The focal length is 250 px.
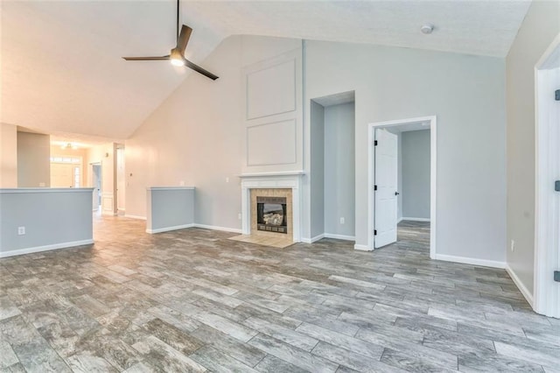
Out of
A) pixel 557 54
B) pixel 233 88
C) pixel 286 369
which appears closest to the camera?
pixel 286 369

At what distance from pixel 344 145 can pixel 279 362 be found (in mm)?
4177

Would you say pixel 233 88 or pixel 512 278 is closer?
pixel 512 278

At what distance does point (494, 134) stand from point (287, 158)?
3218 millimetres

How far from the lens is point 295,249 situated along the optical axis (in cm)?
430

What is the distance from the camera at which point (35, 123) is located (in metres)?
6.84

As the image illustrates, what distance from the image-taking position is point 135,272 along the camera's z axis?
320cm

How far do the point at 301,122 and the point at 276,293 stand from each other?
3331 mm

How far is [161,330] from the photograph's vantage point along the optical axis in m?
1.92

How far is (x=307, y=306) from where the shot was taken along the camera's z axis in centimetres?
228

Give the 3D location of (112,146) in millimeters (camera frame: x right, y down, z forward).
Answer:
(-6343, -1507, 9523)

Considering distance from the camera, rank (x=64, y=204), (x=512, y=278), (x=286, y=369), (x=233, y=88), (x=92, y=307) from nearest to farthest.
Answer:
(x=286, y=369)
(x=92, y=307)
(x=512, y=278)
(x=64, y=204)
(x=233, y=88)

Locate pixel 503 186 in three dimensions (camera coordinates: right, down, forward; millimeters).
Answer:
(2880, -6, 3240)

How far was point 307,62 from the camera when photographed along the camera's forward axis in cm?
482

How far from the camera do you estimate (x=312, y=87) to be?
4.77 meters

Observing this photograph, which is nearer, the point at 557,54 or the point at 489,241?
the point at 557,54

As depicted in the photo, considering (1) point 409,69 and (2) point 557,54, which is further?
(1) point 409,69

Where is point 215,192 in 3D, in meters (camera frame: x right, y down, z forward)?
(-1.63, 0.14, 6.38)

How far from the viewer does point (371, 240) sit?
420 cm

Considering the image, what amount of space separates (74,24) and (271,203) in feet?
16.0

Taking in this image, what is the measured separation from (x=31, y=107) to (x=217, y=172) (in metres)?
4.82

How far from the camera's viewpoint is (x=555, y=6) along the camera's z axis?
185 cm

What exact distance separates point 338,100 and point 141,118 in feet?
21.0
